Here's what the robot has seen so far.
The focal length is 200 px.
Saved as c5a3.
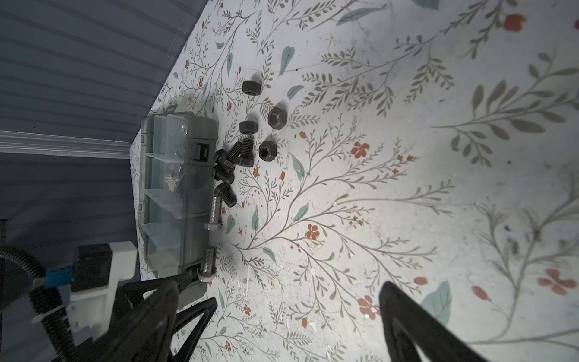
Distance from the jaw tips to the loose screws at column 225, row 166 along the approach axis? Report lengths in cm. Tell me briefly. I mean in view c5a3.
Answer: Approximately 21.1 cm.
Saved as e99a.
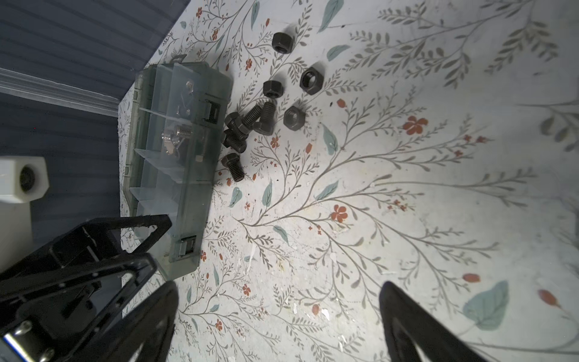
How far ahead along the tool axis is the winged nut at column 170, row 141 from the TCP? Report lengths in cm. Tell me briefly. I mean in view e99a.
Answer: Roughly 23.2 cm.
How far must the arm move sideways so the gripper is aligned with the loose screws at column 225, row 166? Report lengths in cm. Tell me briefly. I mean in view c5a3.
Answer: Just about 7.6 cm left.
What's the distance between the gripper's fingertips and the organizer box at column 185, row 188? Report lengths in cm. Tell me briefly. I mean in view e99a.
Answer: About 23.0 cm from the organizer box at column 185, row 188.
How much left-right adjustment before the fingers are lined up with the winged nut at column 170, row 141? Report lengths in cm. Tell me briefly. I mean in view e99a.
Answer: 15.8 cm left.
